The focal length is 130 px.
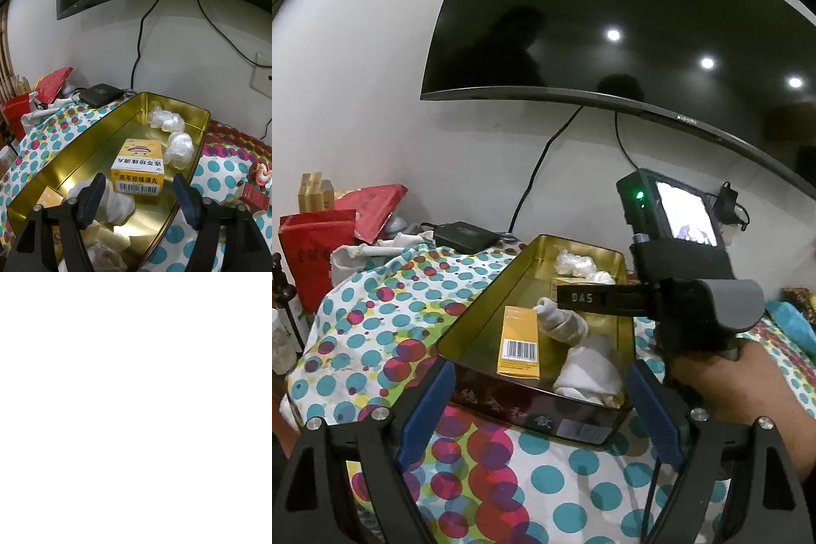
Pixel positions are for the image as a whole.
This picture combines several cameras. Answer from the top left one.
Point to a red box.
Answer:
(254, 197)

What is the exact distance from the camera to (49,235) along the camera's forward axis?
0.045 metres

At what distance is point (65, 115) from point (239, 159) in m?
0.417

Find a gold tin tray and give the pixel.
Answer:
(199, 146)

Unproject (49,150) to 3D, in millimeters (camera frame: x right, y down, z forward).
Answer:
(-187, 28, 231)

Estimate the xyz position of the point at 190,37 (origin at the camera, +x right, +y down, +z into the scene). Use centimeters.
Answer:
(11.7, -21.7, 20.0)

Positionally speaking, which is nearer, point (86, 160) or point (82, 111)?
point (86, 160)

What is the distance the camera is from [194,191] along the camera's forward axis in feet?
0.267

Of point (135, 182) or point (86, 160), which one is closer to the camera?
point (135, 182)

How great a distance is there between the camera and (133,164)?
4.93 inches

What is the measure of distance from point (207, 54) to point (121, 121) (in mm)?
239

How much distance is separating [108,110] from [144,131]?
0.127 meters

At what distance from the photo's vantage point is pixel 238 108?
0.230 meters

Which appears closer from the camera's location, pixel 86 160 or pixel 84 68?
pixel 86 160

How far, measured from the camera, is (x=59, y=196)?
0.341ft

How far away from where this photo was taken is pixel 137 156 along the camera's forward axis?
0.140 meters

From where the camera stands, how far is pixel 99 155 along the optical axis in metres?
0.210

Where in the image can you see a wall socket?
(269, 78)

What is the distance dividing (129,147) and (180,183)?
0.275 ft

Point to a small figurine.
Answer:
[262,172]

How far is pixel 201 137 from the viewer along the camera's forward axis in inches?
8.98
